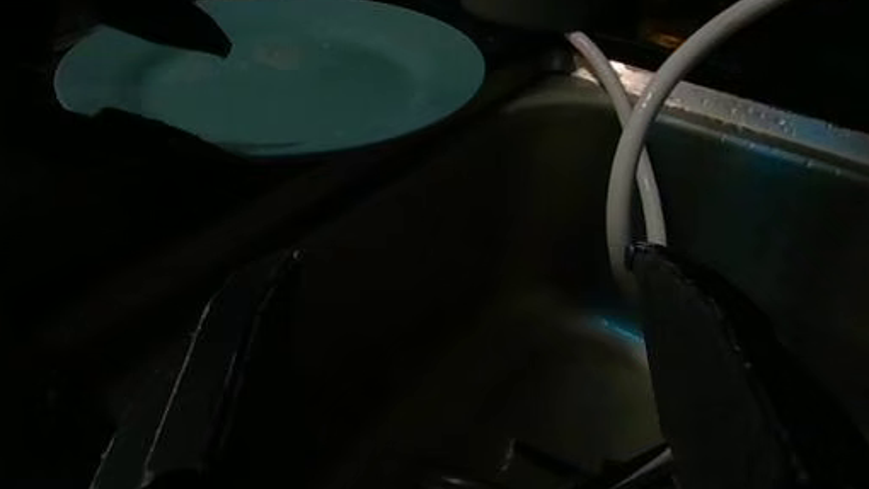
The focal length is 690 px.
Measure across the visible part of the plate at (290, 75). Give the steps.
True size ≈ 22.0 cm
Edge pixels: (55, 75), (483, 75)
Apparent size = 483 - 55 = 428 px
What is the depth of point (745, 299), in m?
0.087
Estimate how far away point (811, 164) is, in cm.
40.8
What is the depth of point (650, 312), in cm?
10.4
